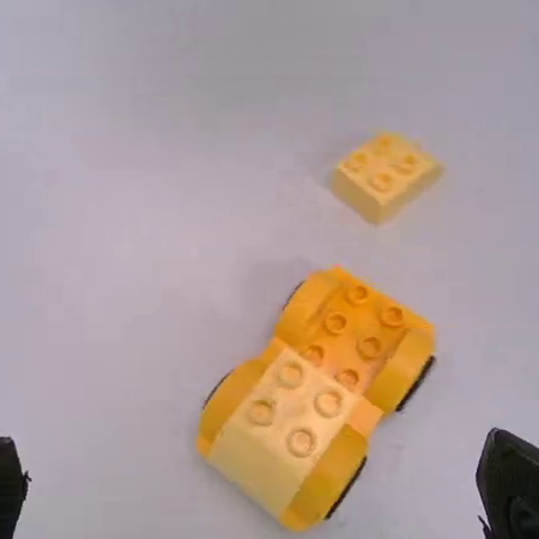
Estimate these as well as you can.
If the yellow toy car were shoved straight toward the yellow block at (386, 179), which way would it slide in the camera's view, right or left?
Answer: right
A robot computes the horizontal offset from the yellow toy car to the yellow block at (386, 179) in image pixels, with x increasing rightward. Is that offset negative or positive?
Answer: positive
If a waterline drawn on the image rose steadily from its bottom edge, which of the yellow toy car or the yellow block at (386, 179) would it reach first?
Answer: the yellow toy car
